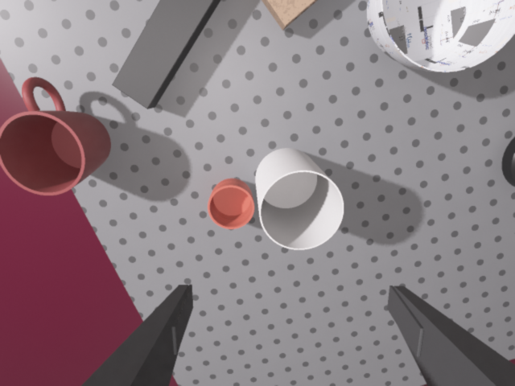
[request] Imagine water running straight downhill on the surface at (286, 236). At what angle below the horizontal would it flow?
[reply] Roughly 90 degrees
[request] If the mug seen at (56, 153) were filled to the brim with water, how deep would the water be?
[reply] Roughly 82 mm
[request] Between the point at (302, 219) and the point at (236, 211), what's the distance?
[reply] Roughly 95 mm
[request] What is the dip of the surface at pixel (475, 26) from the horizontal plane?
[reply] Roughly 75 degrees
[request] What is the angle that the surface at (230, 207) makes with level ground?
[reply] Roughly 0 degrees
